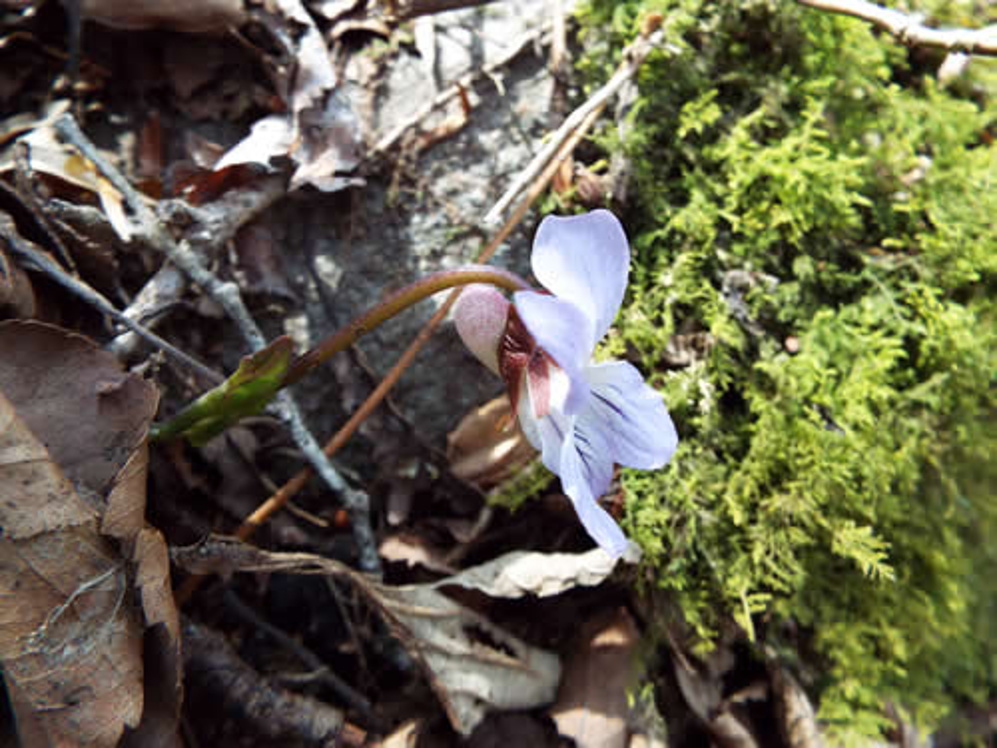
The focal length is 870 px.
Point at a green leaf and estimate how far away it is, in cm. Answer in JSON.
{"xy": [232, 395], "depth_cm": 5.3}
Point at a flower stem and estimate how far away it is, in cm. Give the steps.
Position in the image: (401, 306)
Endpoints: (284, 379), (505, 270)
Apparent span = √((505 - 284)² + (379 - 270)²) = 246 px
Physical span ≈ 1.4 cm
Distance = focal length · physical span / apparent span = 870 · 1.4 / 246 = 5.0 cm
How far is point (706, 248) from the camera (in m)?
0.063
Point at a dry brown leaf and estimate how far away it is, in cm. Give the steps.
Position in the image: (421, 631)
Endpoints: (174, 551), (553, 695)
Apparent span = √((553 - 174)² + (695 - 551)²) = 405 px
Physical span ≈ 2.8 cm
Distance = focal length · physical span / apparent span = 870 · 2.8 / 405 = 6.0 cm
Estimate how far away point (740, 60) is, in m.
0.067
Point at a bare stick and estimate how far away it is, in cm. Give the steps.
Position in the image: (409, 352)
Endpoints: (182, 599), (601, 108)
Apparent span = √((601 - 182)² + (599 - 108)²) = 645 px
Physical span ≈ 4.5 cm
Distance = focal length · physical span / apparent span = 870 · 4.5 / 645 = 6.1 cm
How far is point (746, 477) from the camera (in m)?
0.062
